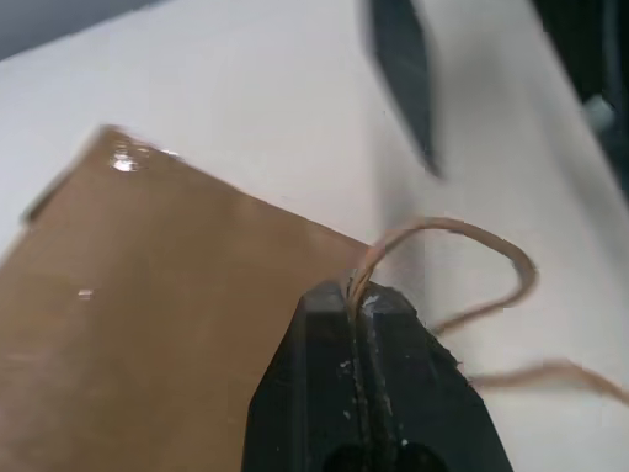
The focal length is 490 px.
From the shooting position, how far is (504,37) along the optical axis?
28.9 centimetres

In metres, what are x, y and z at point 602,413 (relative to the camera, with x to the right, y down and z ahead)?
(0.090, 0.055, 0.150)

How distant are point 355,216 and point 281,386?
17.3 centimetres

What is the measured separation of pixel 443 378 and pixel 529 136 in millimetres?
205

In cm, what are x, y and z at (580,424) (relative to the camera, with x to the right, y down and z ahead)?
(8.3, 5.9, 15.0)

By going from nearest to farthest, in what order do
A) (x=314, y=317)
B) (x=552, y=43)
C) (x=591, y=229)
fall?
1. (x=314, y=317)
2. (x=591, y=229)
3. (x=552, y=43)

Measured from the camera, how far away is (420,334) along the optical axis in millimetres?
72

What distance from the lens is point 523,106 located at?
0.251m

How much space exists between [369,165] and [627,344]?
0.142 m

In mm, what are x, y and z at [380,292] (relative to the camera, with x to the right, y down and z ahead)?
(11, 10, 82)

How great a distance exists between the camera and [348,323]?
0.248 feet

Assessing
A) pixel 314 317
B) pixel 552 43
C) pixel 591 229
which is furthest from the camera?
pixel 552 43

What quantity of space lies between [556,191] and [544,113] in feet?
0.174

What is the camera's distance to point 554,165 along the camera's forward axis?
0.726ft

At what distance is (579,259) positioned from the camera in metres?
0.187

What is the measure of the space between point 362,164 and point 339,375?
0.668ft

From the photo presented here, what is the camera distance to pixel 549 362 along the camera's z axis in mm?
165

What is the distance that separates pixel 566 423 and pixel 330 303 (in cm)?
11.5

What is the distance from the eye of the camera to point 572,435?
5.86 inches

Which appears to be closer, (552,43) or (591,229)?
(591,229)

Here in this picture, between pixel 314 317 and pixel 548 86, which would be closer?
pixel 314 317

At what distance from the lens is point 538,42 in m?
0.278
